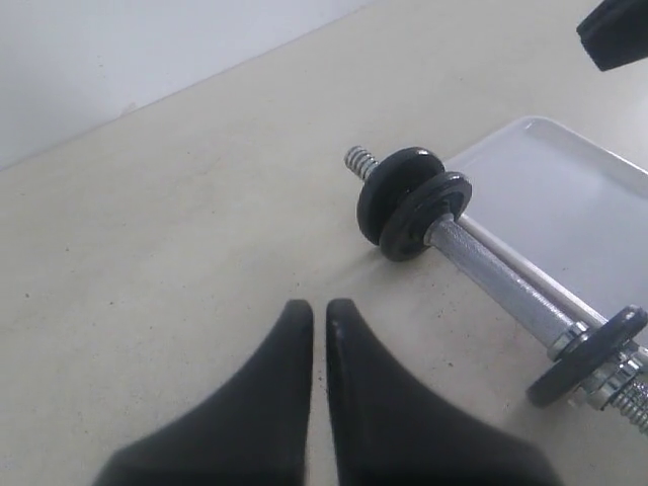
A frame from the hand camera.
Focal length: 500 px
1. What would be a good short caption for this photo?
Dumbbell beside a pale tray
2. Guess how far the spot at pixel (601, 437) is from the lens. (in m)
About 0.329 meters
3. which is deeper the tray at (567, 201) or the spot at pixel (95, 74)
The spot at pixel (95, 74)
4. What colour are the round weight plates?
The weight plates are black.
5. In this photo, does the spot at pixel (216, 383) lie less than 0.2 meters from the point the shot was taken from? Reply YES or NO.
NO
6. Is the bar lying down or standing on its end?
Lying down
